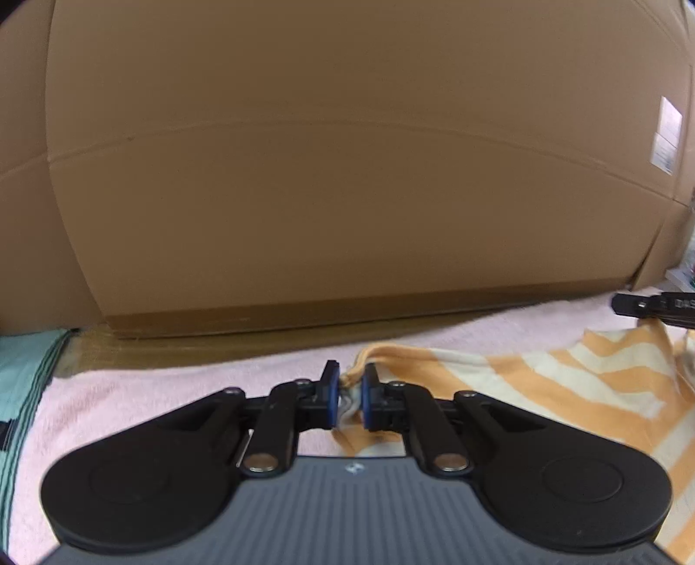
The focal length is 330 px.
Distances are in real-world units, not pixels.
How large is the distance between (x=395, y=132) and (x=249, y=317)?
0.179 m

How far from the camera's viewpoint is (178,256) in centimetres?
20.7

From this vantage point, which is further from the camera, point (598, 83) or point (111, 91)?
point (598, 83)

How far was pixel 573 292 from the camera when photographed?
336mm

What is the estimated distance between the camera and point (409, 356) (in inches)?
7.83

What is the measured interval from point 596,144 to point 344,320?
0.936 ft

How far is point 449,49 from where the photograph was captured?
0.517ft

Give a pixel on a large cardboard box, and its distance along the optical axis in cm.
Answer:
(347, 173), 19.9 cm

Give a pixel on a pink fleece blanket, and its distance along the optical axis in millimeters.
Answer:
(130, 391), 188 millimeters

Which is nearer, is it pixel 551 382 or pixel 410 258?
pixel 551 382

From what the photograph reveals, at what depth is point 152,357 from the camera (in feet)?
0.766

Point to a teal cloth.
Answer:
(21, 370)

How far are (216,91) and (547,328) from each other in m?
0.326

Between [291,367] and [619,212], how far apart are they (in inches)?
14.67

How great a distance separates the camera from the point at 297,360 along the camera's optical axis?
8.97 inches

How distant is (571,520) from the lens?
0.037 meters

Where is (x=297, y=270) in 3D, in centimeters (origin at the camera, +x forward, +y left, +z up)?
(23.8, 4.4, 1.4)

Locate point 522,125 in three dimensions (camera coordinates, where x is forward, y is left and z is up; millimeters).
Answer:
(197, -123, 122)

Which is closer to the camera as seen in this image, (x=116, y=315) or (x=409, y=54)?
(x=409, y=54)

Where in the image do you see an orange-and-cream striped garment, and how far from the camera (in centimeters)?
(564, 383), 20.1 centimeters

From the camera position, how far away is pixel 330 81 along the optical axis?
0.161 m
